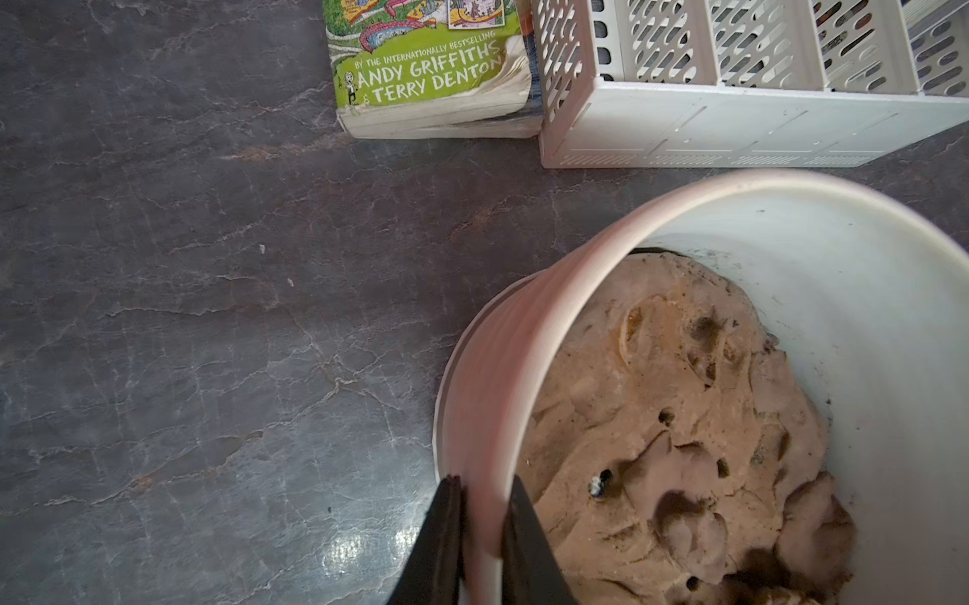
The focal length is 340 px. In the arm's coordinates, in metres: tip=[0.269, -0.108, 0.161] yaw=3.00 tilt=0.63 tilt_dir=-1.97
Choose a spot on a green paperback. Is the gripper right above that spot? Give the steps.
Green paperback: at (430, 78)
Spot straight below the gripper: (481, 493)
Gap right in the image ≈ -0.013 m
Gap up in the image ≈ 0.205 m
Image right, in the arm's axes = (cos(yaw), sin(yaw)) = (cos(3.00), sin(3.00)) = (-0.990, 0.141)
Image up, in the arm's axes = (-sin(yaw), cos(yaw)) = (-0.141, -0.990)
Move = gap right · image right + gap up · image up = -0.013 · (-0.990, 0.141) + 0.205 · (-0.141, -0.990) = (-0.016, -0.205) m
New position = tip + move = (0.269, -0.108) + (-0.016, -0.205) = (0.253, -0.313) m
Length of the move = √((-0.016)² + (-0.205)²) = 0.206 m
Lined up (within 0.02 m)? 0.206 ≥ 0.02, so no
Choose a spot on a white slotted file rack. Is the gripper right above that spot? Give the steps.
White slotted file rack: at (733, 125)
Spot straight below the gripper: (481, 493)
Gap right in the image ≈ 0.201 m
Gap up in the image ≈ 0.186 m
Image right, in the arm's axes = (cos(yaw), sin(yaw)) = (cos(3.00), sin(3.00)) = (-0.990, 0.141)
Image up, in the arm's axes = (-sin(yaw), cos(yaw)) = (-0.141, -0.990)
Move = gap right · image right + gap up · image up = 0.201 · (-0.990, 0.141) + 0.186 · (-0.141, -0.990) = (-0.225, -0.156) m
New position = tip + move = (0.269, -0.108) + (-0.225, -0.156) = (0.044, -0.264) m
Length of the move = √((-0.225)² + (-0.156)²) = 0.274 m
Lined up (within 0.02 m)? 0.274 ≥ 0.02, so no
